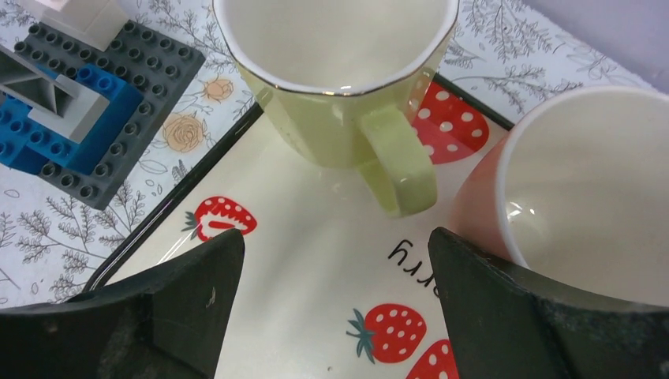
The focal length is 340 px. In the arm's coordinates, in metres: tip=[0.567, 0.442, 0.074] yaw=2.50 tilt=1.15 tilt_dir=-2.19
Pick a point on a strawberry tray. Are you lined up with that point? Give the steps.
Strawberry tray: at (338, 317)
Spot straight below the gripper: (342, 250)
Offset right in the picture ≈ -0.003 m
Offset up in the picture ≈ -0.038 m
Picture right, in the arm's axes = (cos(yaw), sin(yaw)) = (cos(2.50), sin(2.50)) = (-0.801, 0.598)
Picture up, in the arm's axes = (-sin(yaw), cos(yaw)) = (-0.598, -0.801)
Move = offset right × picture right + offset up × picture up = -0.003 × (-0.801, 0.598) + (-0.038) × (-0.598, -0.801) = (0.025, 0.029) m
New position = tip + move = (0.567, 0.442) + (0.025, 0.029) = (0.592, 0.471) m
Distance to move = √(0.025² + 0.029²) = 0.038 m
Lined up (within 0.02 m)? 0.038 ≥ 0.02, so no
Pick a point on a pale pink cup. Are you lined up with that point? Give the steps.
Pale pink cup: at (561, 207)
Spot straight below the gripper: (342, 250)
Offset right in the picture ≈ 0.116 m
Offset up in the picture ≈ 0.018 m
Picture right, in the arm's axes = (cos(yaw), sin(yaw)) = (cos(2.50), sin(2.50)) = (-0.801, 0.598)
Picture up, in the arm's axes = (-sin(yaw), cos(yaw)) = (-0.598, -0.801)
Move = offset right × picture right + offset up × picture up = 0.116 × (-0.801, 0.598) + 0.018 × (-0.598, -0.801) = (-0.104, 0.055) m
New position = tip + move = (0.567, 0.442) + (-0.104, 0.055) = (0.463, 0.497) m
Distance to move = √((-0.104)² + 0.055²) = 0.118 m
Lined up (within 0.02 m)? 0.118 ≥ 0.02, so no
